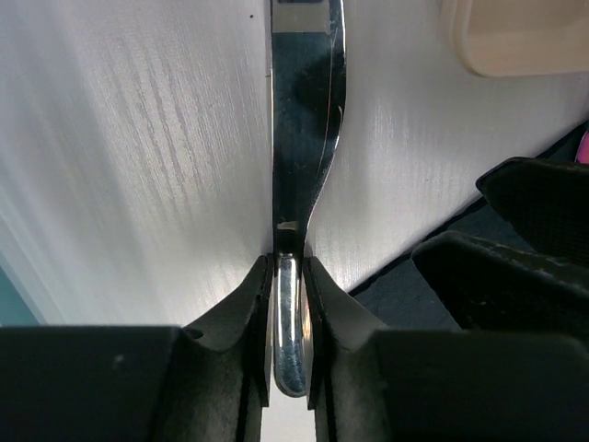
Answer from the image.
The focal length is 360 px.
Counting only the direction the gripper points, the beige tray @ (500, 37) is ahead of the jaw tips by 23 millimeters.
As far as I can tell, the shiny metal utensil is 98 millimeters from the camera.
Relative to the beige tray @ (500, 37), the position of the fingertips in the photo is lower.
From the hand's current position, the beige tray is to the right.
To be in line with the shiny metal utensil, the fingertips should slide 7 millimeters to the right.
